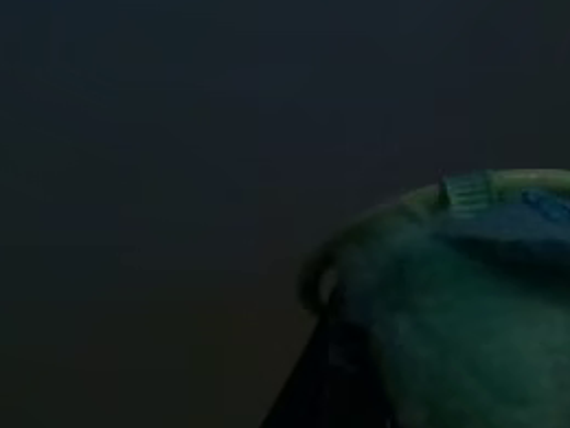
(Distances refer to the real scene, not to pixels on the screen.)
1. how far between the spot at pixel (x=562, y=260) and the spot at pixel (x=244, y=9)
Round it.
31 centimetres
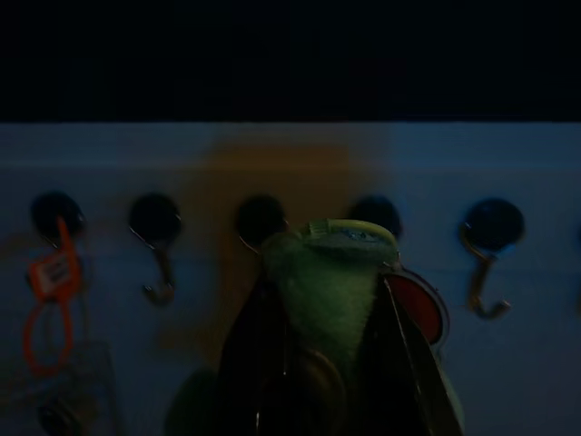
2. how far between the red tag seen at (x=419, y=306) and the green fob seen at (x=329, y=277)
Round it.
7 centimetres
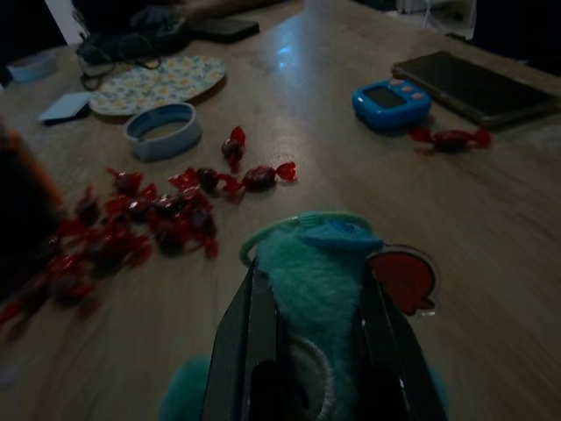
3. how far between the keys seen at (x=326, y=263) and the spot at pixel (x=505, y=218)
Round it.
19 centimetres
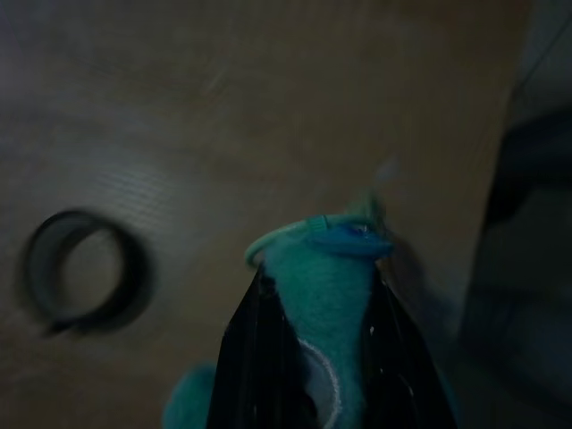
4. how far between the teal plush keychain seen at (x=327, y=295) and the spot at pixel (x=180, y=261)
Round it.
10 centimetres
